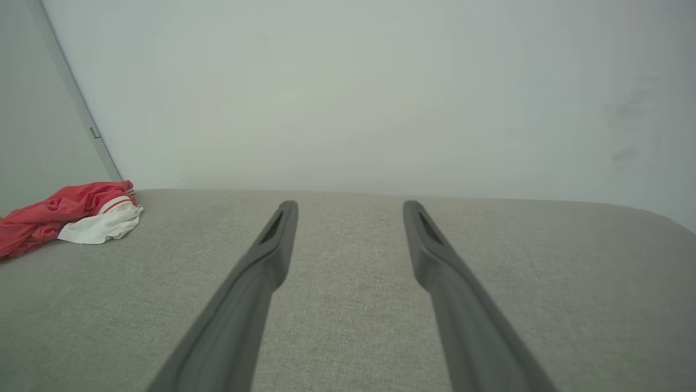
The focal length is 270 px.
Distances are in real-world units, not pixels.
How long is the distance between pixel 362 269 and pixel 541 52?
511 mm

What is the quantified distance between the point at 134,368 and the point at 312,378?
0.151 metres

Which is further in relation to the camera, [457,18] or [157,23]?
[157,23]

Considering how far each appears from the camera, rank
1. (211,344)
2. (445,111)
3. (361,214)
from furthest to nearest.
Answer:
(445,111), (361,214), (211,344)

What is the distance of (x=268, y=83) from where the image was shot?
2.018 feet

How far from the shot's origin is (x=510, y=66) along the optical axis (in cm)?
48.7

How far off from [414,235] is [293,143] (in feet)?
2.008

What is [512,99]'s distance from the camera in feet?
1.669

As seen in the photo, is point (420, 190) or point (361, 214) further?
point (420, 190)

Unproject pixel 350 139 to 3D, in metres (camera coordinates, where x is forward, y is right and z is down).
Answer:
(0.624, 0.011, -0.126)

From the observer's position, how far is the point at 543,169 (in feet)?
1.799

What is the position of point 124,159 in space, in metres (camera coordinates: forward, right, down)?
(0.844, -0.727, -0.111)

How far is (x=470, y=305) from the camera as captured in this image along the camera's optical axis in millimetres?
63

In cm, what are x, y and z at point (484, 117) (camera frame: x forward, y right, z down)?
(53.5, 28.2, -15.4)

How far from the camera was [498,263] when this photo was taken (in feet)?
0.913

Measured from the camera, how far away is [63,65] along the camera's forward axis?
71.6cm

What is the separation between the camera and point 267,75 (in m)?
0.608

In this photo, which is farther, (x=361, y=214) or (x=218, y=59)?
(x=218, y=59)

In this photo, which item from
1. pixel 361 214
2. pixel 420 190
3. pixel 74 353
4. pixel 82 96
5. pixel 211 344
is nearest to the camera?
pixel 211 344

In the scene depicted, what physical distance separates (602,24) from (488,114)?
0.744ft

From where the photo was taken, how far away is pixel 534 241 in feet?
1.016

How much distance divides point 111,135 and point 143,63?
30.1 centimetres

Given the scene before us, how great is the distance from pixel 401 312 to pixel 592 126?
554 millimetres
